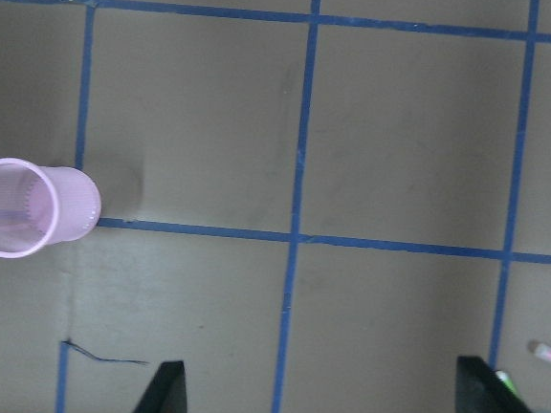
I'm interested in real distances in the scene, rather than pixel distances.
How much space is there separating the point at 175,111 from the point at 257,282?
0.692 ft

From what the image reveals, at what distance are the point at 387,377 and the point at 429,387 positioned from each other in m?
0.049

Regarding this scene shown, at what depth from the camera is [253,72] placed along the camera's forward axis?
48.9 centimetres

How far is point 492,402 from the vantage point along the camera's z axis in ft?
0.387

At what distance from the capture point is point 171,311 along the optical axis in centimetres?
50.5

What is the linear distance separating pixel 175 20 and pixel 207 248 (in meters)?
0.252

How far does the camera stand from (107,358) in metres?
0.509

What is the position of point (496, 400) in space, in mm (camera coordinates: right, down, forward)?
(59, 51, 116)

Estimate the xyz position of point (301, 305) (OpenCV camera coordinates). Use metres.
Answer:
(0.030, 0.112, 0.501)

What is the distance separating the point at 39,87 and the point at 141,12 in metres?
0.139

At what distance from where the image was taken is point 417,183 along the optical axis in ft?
1.610

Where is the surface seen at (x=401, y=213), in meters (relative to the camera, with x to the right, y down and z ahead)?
(0.140, 0.008, 0.493)

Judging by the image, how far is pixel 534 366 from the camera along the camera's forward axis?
1.633 feet

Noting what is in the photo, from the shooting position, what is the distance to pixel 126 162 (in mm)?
498

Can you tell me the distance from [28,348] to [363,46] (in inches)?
19.99

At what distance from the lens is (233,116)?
49.2cm

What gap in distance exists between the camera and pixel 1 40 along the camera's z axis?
1.622ft

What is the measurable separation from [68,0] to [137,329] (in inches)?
14.64
